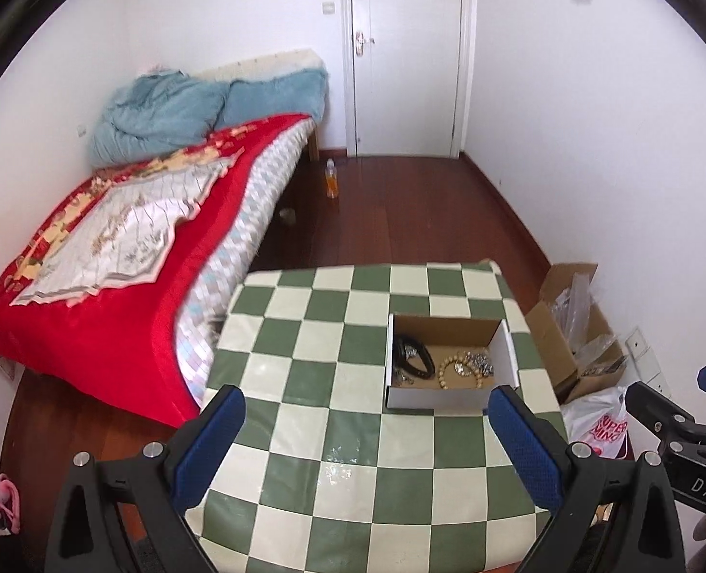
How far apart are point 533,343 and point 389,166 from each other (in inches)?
74.05

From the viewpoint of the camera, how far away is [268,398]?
40.8cm

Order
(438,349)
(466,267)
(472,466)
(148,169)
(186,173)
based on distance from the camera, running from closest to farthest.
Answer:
(472,466) → (438,349) → (466,267) → (186,173) → (148,169)

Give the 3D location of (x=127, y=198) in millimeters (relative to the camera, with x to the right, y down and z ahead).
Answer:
(-968, -387, 963)

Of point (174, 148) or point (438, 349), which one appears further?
point (174, 148)

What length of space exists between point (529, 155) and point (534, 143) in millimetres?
74

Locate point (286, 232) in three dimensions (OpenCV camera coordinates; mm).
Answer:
(-342, -280, 1486)

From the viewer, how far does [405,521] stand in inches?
10.83

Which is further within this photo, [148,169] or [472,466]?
[148,169]

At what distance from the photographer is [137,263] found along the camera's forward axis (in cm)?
59.1

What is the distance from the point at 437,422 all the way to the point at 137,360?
54.8 cm

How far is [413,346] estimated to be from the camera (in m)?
0.454

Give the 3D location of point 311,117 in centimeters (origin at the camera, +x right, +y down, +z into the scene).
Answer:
(-26.8, -105.6, 162.9)

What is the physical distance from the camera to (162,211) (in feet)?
2.495

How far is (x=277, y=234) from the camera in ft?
4.832

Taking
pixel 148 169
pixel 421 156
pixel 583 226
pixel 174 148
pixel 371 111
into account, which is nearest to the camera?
pixel 583 226

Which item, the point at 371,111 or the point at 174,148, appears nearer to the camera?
the point at 174,148

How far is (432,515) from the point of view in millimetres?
277

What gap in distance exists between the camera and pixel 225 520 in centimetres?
27.2

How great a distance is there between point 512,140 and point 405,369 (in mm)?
1559

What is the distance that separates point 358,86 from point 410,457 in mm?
2249

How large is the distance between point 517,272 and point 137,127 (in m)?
2.291

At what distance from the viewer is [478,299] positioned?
0.529 meters
